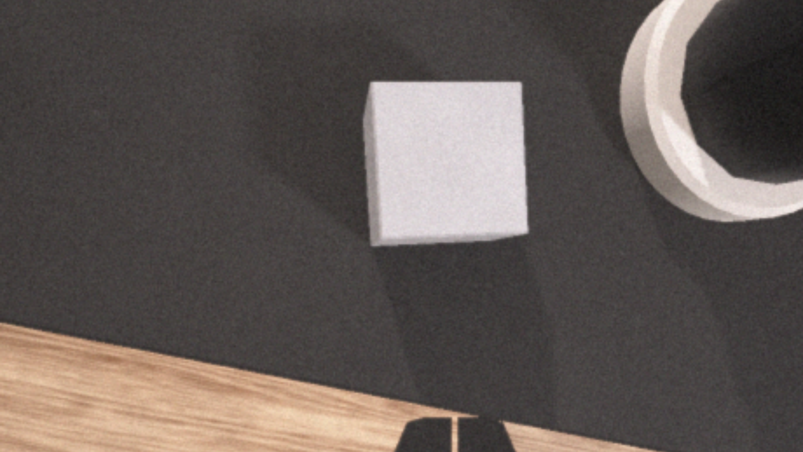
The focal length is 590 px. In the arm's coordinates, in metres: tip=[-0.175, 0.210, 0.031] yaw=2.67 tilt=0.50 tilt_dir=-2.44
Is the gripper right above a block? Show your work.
Block: at (444, 161)
Spot straight below the gripper: (387, 341)
Error right in the image ≈ 0.012 m
Error up in the image ≈ 0.054 m
Image right, in the arm's axes = (cos(yaw), sin(yaw)) = (cos(2.67), sin(2.67)) = (-0.891, 0.454)
Image up, in the arm's axes = (-sin(yaw), cos(yaw)) = (-0.454, -0.891)
Move = error right × image right + error up × image up = 0.012 × (-0.891, 0.454) + 0.054 × (-0.454, -0.891) = (-0.035, -0.043) m
New position = tip + move = (-0.175, 0.210) + (-0.035, -0.043) = (-0.210, 0.167) m
Length of the move = √((-0.035)² + (-0.043)²) = 0.055 m
Lined up (within 0.02 m)? 0.055 ≥ 0.02, so no
